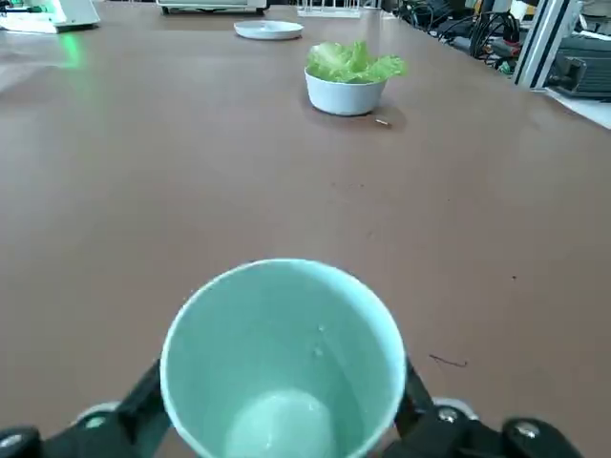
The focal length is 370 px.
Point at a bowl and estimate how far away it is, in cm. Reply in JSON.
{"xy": [342, 99], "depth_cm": 49.3}
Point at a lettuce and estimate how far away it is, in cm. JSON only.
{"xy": [336, 62], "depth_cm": 54.4}
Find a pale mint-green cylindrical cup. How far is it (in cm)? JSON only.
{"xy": [283, 355], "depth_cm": 16.3}
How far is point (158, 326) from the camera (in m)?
0.22
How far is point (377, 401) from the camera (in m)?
0.13
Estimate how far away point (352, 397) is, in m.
0.15
